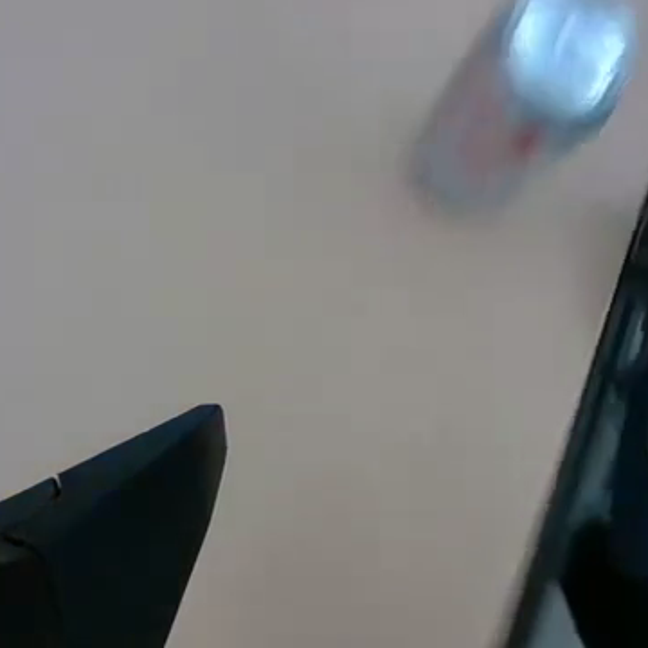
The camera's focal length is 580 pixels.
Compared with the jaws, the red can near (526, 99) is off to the right.
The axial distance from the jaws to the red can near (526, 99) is 0.178 meters.
